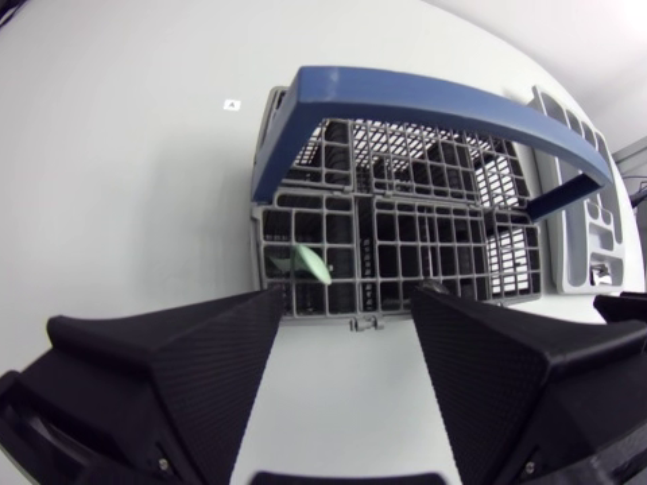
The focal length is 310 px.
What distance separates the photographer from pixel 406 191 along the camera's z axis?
0.19m

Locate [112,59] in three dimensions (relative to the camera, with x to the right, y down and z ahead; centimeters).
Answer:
(-28.1, -22.5, 27.2)

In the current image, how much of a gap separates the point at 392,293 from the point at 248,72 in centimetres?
29.9

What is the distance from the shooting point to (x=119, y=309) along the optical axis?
231 mm

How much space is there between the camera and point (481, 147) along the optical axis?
23.0 cm

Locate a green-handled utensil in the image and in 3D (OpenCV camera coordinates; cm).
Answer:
(303, 260), at (-0.9, 0.8, 14.1)

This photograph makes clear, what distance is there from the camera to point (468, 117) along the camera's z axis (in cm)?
8.7

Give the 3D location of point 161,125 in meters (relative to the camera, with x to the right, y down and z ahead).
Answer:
(-0.175, -0.119, 0.275)

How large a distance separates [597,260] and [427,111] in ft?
1.92

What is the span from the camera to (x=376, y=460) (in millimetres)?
255

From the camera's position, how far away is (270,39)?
1.089ft

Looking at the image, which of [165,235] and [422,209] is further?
[165,235]

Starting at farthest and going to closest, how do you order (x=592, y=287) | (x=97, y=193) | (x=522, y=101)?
(x=522, y=101) → (x=592, y=287) → (x=97, y=193)

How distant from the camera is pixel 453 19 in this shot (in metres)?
0.46

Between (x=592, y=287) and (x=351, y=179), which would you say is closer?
(x=351, y=179)

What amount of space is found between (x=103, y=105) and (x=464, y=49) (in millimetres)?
583

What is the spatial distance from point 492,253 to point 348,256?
4.68 inches

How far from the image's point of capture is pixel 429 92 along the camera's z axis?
0.284 ft
